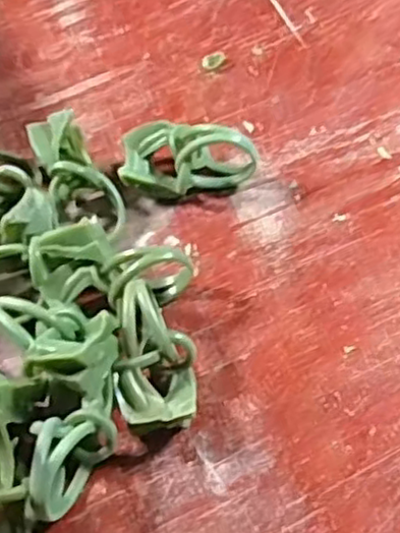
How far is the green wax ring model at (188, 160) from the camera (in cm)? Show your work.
Edges: (124, 156), (257, 164)
Physical size ≈ 4.6 cm
Size in pixels = √((257 − 124)² + (164 − 156)²) = 133 px
Focal length ≈ 700 px
Depth = focal length × physical size ÷ size in pixels = 700 × 4.6 ÷ 133 = 24.2 cm
